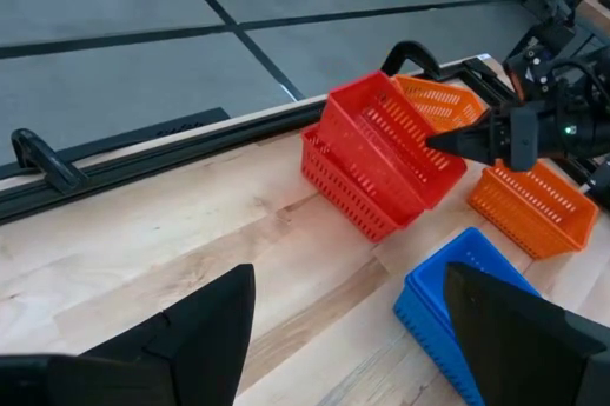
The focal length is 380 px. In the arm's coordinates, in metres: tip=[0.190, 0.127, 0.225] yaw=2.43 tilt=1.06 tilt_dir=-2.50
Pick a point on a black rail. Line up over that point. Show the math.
Black rail: pixel (117, 172)
Going straight down, the gripper lands: below the picture
Gap right in the picture ~ -0.131 m
Gap up in the picture ~ 0.207 m
Picture right, in the arm's axes = (cos(yaw), sin(yaw)) = (cos(2.43), sin(2.43)) = (-0.757, 0.653)
Picture up, in the arm's axes = (-sin(yaw), cos(yaw)) = (-0.653, -0.757)
Move = gap right * picture right + gap up * picture up = -0.131 * (-0.757, 0.653) + 0.207 * (-0.653, -0.757) = (-0.036, -0.242) m
Goal = tip + move = (0.190, 0.127) + (-0.036, -0.242) = (0.154, -0.115) m
Distance to move = sqrt((-0.036)**2 + (-0.242)**2) = 0.245 m
Lined up to begin with (within 0.02 m)? 0.245 >= 0.02, so no
